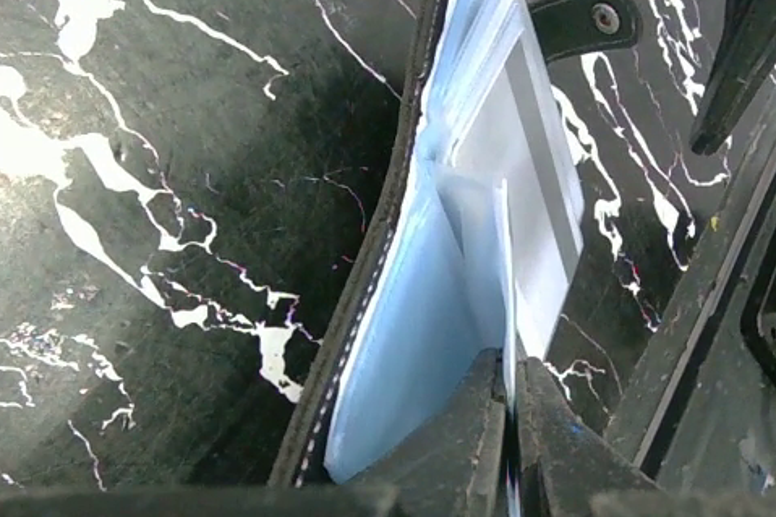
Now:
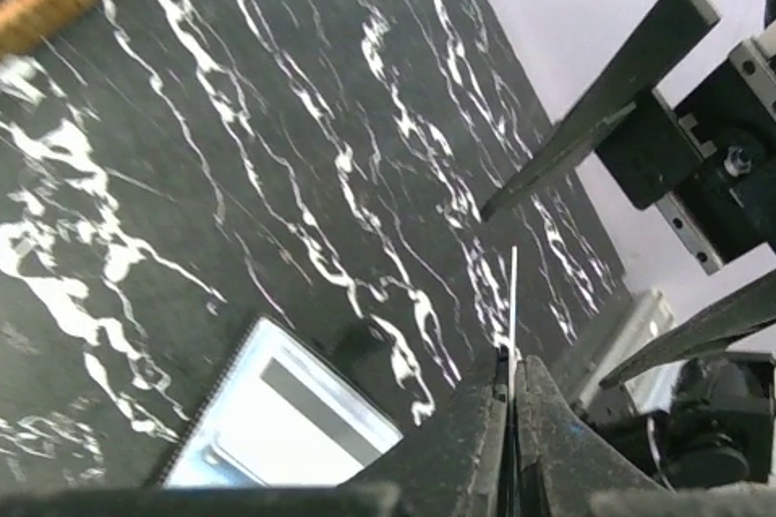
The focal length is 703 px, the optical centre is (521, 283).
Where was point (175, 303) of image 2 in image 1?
[201, 87]
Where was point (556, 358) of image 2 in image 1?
[760, 107]
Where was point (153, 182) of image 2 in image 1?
out of view
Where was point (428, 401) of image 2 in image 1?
[614, 198]
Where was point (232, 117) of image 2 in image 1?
out of view
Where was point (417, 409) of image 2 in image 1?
[601, 210]
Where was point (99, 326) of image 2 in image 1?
[70, 150]
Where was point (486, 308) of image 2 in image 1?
[672, 42]
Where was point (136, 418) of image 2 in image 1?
[175, 306]
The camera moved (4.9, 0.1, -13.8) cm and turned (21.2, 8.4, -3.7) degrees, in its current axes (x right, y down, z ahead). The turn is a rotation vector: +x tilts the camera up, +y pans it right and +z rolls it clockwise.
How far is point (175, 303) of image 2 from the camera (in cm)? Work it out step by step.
Same point in image 1: (201, 87)
Lens distortion: small
Without the rotation = (201, 87) rotated by (-21.2, -8.4, 3.7) degrees = (88, 323)
Parallax in x = 88 - 175 = -87 px
Pixels from centre = 88 - 521 = -433 px
Depth = (focal length * move right - pixels from centre * move ahead) / parallax = (703 * 4.9 - (-433) * (-13.8)) / (-87) = (3444.7 - 5975.4) / (-87) = -2530.7 / (-87) = 29.1 cm
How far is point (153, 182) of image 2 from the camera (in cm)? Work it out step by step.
Same point in image 1: out of view, so can't triangulate
Depth by eye: about 31.2 cm
